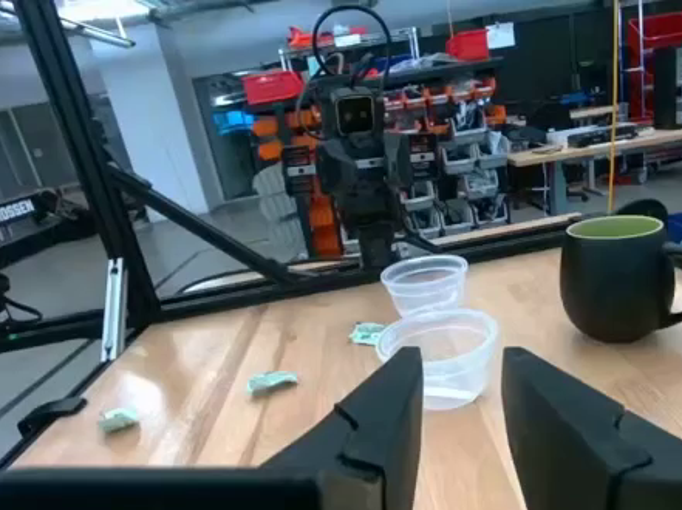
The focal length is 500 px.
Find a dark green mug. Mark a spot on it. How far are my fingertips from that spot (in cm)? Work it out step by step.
Where the fingertips would meet: pixel (460, 366), depth ≈ 10.9 cm
Dark green mug: pixel (619, 254), depth ≈ 42.9 cm
Forward = object depth - fingertip depth = 42.9 - 10.9 = 32.0 cm
Right of the fingertips ≈ 16.8 cm
Down from the fingertips ≈ -4.2 cm
Straight-line distance = sqrt(forward^2 + right^2 + down^2) = sqrt(32.0^2 + 16.8^2 + (-4.2)^2) = 36.4 cm
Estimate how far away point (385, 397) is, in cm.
7.9
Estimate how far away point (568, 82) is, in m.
4.219
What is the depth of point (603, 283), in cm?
43.8
